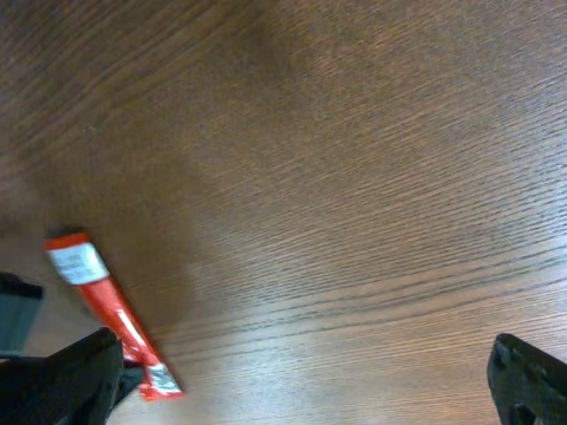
> depth from camera for the point at 527,48
A rough figure will do.
0.14m
> Distance of the point at 206,96 relative to the point at 320,184? A rough figure will do.
0.07m
> please estimate depth for the point at 320,184
A rough figure will do.
0.19m
> Estimate the distance that separates the point at 92,164 and the point at 36,390. A rough figure will do.
0.18m
